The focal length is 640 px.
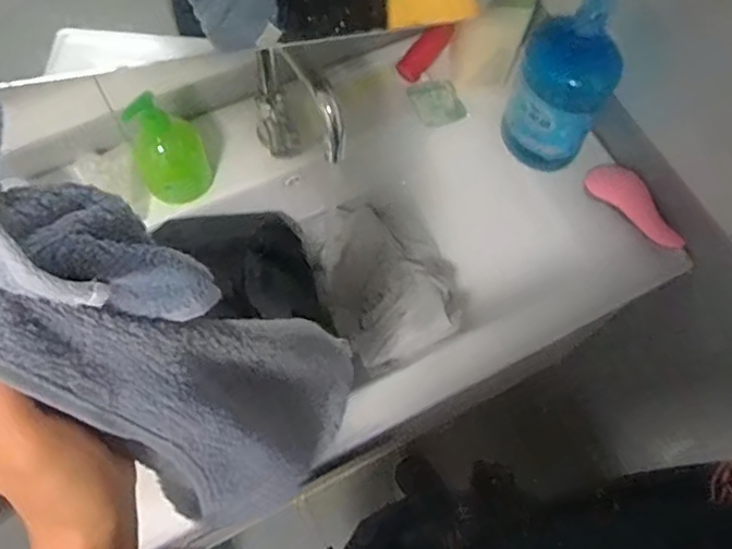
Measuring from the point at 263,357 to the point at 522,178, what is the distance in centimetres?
60.8

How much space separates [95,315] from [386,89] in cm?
71.0

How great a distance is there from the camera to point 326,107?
606 millimetres

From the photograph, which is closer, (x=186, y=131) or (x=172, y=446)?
(x=172, y=446)

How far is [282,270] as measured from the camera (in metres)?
0.817

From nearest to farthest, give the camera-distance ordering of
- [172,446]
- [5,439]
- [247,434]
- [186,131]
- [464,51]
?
[5,439], [172,446], [247,434], [186,131], [464,51]

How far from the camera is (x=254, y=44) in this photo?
78.7 centimetres

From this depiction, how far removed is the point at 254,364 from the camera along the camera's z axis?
35.0 centimetres

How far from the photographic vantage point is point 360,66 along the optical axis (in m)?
0.876

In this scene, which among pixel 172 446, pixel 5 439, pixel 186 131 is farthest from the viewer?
pixel 186 131

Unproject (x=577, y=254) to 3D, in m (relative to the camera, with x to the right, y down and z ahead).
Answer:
(0.284, -0.027, 0.855)

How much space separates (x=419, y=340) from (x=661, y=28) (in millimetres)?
452

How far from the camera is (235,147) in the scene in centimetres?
86.5

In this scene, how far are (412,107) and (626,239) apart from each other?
0.339 meters

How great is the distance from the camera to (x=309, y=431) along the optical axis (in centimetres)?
49.7

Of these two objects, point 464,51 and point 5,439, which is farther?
point 464,51

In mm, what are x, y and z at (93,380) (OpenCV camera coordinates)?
(-106, 41, 247)

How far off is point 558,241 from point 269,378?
1.944 feet

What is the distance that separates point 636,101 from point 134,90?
0.612m

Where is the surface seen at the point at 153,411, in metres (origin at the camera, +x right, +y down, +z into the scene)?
(-0.090, 0.058, 0.270)

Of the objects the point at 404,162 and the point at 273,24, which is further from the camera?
the point at 404,162

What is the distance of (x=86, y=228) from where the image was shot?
243 millimetres

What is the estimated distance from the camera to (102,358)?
0.249 metres
